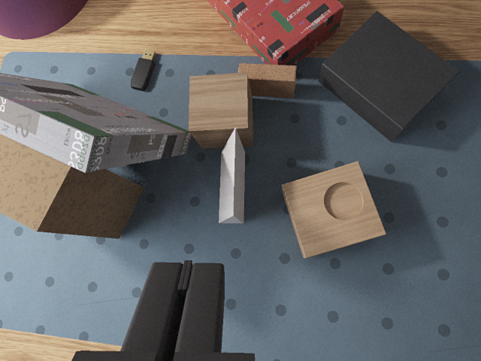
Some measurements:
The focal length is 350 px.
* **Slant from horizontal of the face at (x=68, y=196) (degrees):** 90
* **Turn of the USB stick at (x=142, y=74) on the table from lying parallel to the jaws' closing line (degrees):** 75
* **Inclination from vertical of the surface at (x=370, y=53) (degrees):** 90
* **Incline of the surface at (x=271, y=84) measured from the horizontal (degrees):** 90
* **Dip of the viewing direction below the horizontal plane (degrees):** 76
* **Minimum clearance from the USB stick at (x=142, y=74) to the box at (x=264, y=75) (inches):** 4
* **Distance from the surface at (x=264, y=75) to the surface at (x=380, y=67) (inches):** 4
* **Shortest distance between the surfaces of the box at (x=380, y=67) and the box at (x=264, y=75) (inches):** 1
